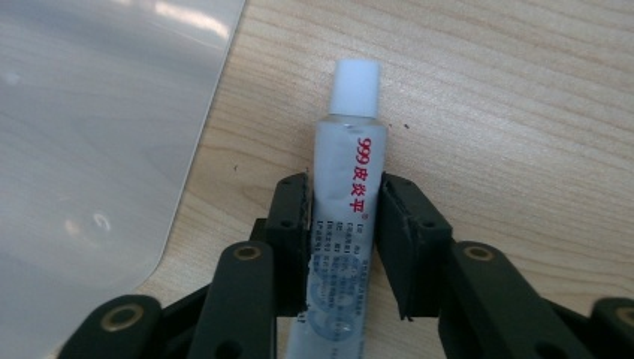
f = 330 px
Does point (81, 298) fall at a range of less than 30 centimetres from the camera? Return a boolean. true
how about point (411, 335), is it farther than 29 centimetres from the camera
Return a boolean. false
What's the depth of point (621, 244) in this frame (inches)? 5 inches
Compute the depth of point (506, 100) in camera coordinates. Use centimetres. 12 centimetres
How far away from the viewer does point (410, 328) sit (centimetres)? 13 centimetres
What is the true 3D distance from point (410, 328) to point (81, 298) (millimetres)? 140 millimetres
